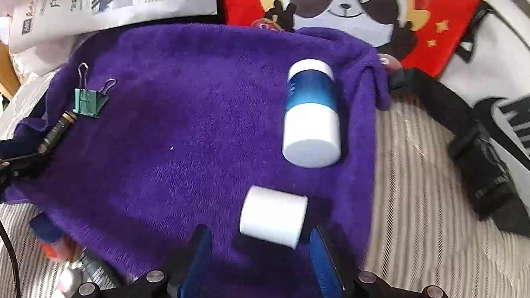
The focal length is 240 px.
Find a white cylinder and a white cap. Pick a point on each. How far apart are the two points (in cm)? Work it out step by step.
White cylinder: pixel (310, 141), depth: about 13.4 cm
White cap: pixel (272, 215), depth: about 11.8 cm
Offset in the image plane: about 4.5 cm
Depth offset = 13.4 - 11.8 = 1.6 cm
Straight-line distance = sqrt(offset in the image plane^2 + depth offset^2) = sqrt(4.5^2 + 1.6^2) = 4.8 cm
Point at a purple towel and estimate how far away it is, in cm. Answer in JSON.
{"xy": [188, 129], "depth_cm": 17.8}
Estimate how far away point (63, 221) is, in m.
0.111
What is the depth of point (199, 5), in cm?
18.6
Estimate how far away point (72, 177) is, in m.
0.162
